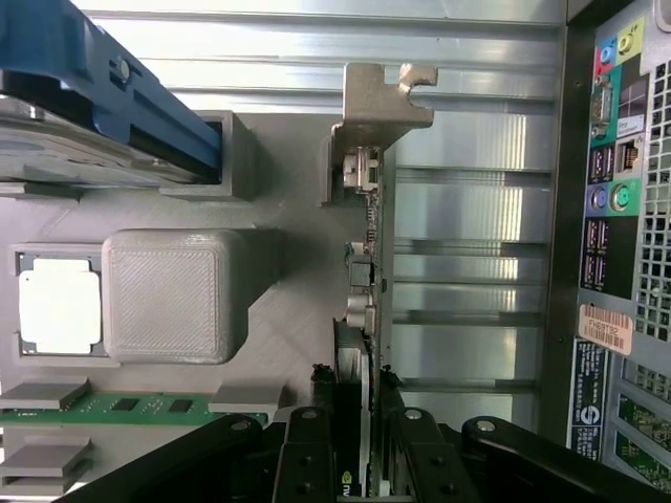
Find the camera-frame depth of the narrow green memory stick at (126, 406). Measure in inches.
8.5in
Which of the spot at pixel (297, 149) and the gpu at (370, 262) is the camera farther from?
The spot at pixel (297, 149)
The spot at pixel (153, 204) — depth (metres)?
0.223m
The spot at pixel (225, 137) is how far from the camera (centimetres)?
18.2cm
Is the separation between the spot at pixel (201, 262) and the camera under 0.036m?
No
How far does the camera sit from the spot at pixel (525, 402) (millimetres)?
236mm
